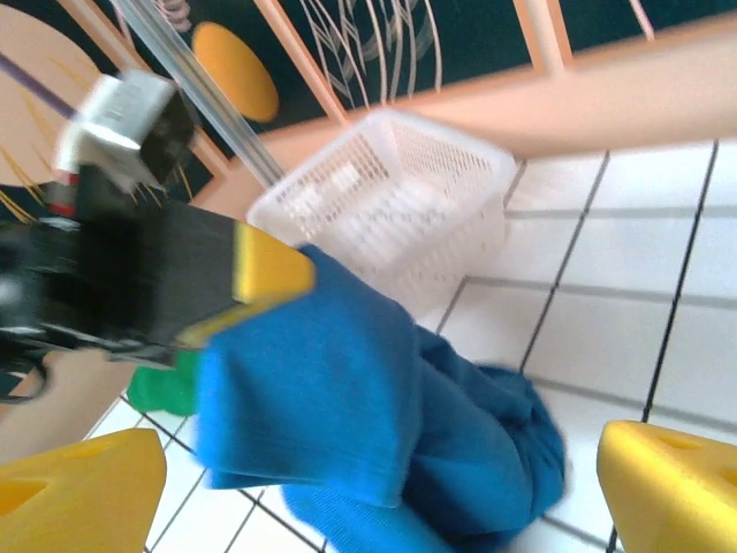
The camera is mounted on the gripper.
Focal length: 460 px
<question>From the wrist camera view, is the blue cloth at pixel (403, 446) on the gripper's left side? Answer yes or no.</question>
<answer>no</answer>
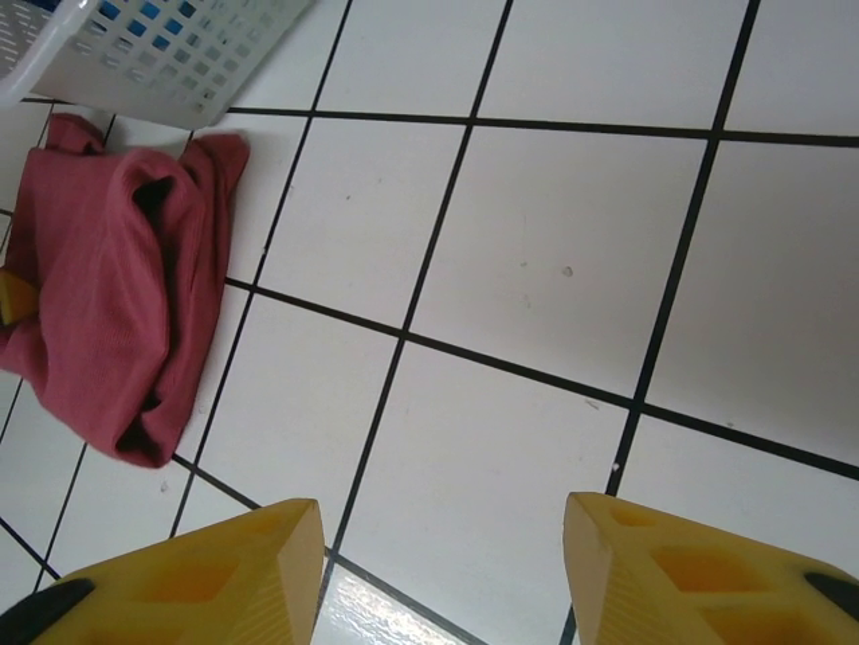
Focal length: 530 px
<question>From the wrist camera view, is the red cloth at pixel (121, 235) on the gripper's left side? Answer yes or no.</question>
<answer>yes</answer>
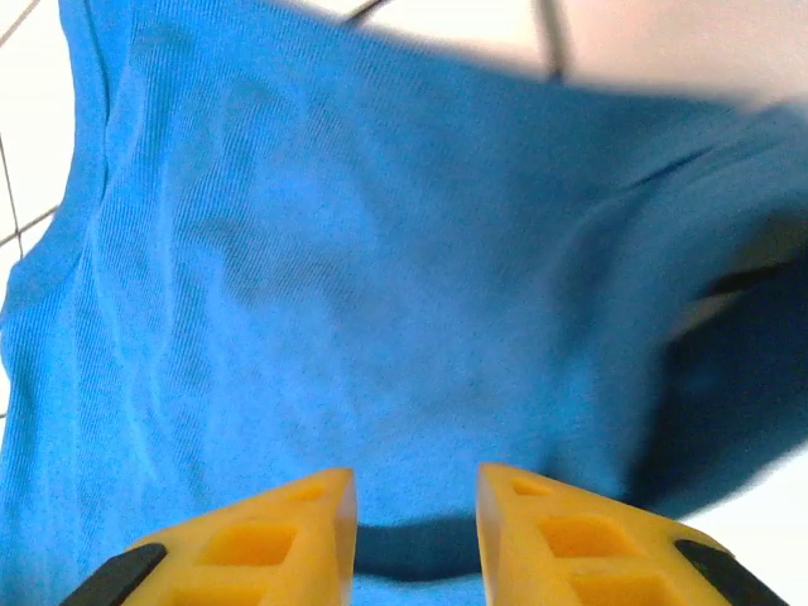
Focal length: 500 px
<question>From the wrist camera view, is the blue cloth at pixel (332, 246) on the gripper's left side? Answer yes or no.</question>
<answer>yes</answer>
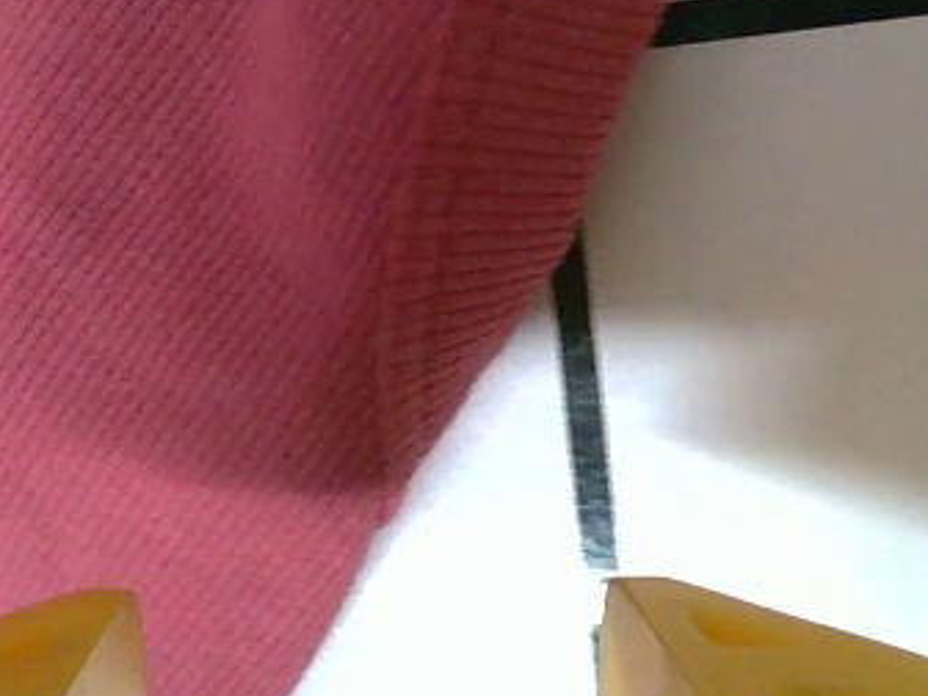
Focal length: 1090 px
<question>From the wrist camera view, is the red cloth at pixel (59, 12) on the gripper's left side? Answer yes or no.</question>
<answer>yes</answer>
